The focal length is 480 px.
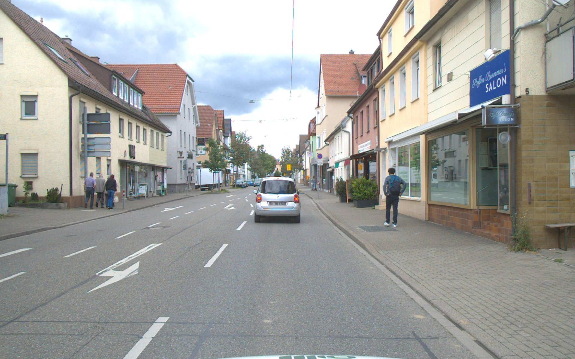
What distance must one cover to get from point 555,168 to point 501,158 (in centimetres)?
116

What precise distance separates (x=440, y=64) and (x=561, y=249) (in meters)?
7.47

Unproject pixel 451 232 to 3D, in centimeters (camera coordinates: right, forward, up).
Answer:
(414, 1256, -138)

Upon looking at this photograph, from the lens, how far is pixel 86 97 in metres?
26.2

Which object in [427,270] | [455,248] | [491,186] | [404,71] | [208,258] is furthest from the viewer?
[404,71]

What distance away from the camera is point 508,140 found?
9777 millimetres

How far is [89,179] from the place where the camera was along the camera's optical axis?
79.0 ft

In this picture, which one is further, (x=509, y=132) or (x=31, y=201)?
(x=31, y=201)

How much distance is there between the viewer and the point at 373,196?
78.4ft

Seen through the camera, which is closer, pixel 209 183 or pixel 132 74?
pixel 132 74

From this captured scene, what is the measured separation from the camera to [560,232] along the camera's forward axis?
963 centimetres

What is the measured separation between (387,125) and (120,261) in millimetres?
15081

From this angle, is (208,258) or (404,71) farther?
(404,71)

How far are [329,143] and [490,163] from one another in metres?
36.8

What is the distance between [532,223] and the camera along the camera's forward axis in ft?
31.7

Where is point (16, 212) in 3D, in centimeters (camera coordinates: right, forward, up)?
(-1174, 2062, -146)

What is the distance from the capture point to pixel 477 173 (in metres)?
14.2

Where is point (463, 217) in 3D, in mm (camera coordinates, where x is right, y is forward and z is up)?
(4613, 13053, -1053)

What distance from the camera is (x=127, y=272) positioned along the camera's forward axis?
306 inches

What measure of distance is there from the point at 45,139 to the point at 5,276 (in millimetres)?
17855

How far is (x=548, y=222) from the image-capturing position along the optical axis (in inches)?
379

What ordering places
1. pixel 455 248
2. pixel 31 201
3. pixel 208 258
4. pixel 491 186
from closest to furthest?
pixel 208 258, pixel 455 248, pixel 491 186, pixel 31 201

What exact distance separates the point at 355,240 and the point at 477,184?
4.41 m
